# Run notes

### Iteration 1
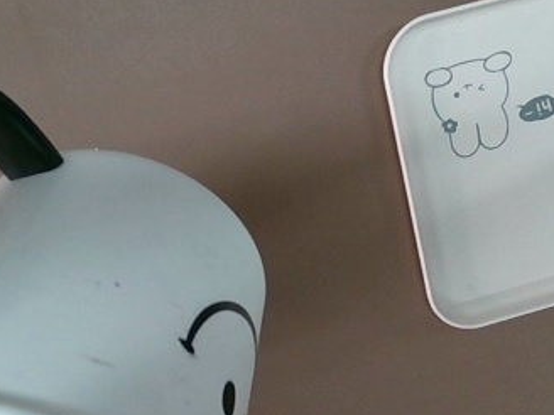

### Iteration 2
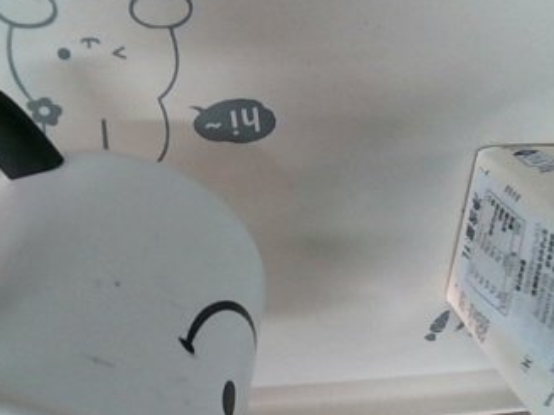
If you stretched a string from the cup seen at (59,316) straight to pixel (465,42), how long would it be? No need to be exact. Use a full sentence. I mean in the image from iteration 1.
The distance separating the cup seen at (59,316) and pixel (465,42) is roughly 15 inches.

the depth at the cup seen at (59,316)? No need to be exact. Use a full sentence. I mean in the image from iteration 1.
The distance from the camera to the cup seen at (59,316) is 5 inches.

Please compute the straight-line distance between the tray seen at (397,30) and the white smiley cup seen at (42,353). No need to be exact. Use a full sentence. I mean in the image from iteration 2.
The vector from the tray seen at (397,30) to the white smiley cup seen at (42,353) has a length of 6 inches.

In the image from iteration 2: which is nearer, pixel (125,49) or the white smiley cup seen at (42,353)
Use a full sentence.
Of the two, pixel (125,49) and the white smiley cup seen at (42,353), the one nearest the camera is the white smiley cup seen at (42,353).

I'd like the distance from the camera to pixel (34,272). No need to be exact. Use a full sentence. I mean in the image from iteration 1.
Seen from the camera, pixel (34,272) lies at a depth of 5 inches.

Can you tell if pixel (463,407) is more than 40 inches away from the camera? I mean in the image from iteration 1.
No.

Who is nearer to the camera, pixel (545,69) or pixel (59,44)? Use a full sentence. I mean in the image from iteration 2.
Depth-wise, of pixel (545,69) and pixel (59,44), the nearer is pixel (59,44).

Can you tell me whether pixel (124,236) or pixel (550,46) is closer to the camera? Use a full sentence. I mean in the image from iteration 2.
The nearer to the camera, of pixel (124,236) and pixel (550,46), is pixel (124,236).

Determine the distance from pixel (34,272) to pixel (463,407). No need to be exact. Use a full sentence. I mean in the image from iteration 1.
From pixel (34,272) to pixel (463,407) it is 17 inches.

